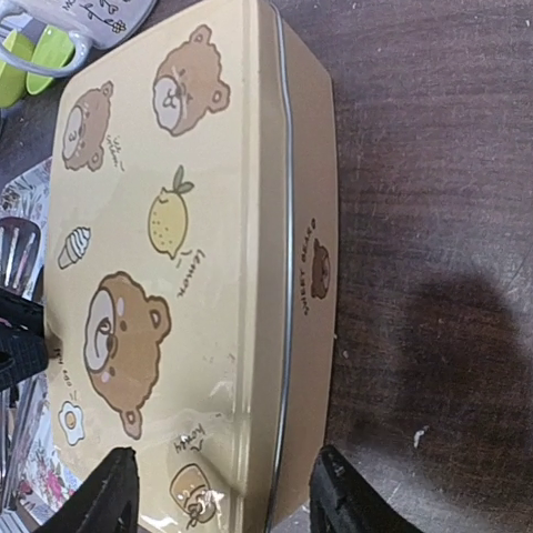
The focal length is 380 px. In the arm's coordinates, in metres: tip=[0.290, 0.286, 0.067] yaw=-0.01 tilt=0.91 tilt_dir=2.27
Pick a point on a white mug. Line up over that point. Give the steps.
White mug: at (98, 24)
Going straight down, the gripper lands at: (227, 464)
Error right in the image: about -0.123 m
Error up in the image: about 0.267 m
Image right, in the arm's axes = (cos(yaw), sin(yaw)) = (cos(-0.01), sin(-0.01)) = (1.000, -0.010)
Image up, in the arm's axes = (-sin(yaw), cos(yaw)) = (0.010, 1.000)
Move = error right * image right + error up * image up = -0.123 * (1.000, -0.010) + 0.267 * (0.010, 1.000) = (-0.120, 0.268) m
New position = tip + move = (0.290, 0.286) + (-0.120, 0.268) = (0.170, 0.554) m
Distance to move = sqrt((-0.120)^2 + 0.268^2) = 0.294 m
Lined up already (within 0.02 m)? 0.294 >= 0.02, so no
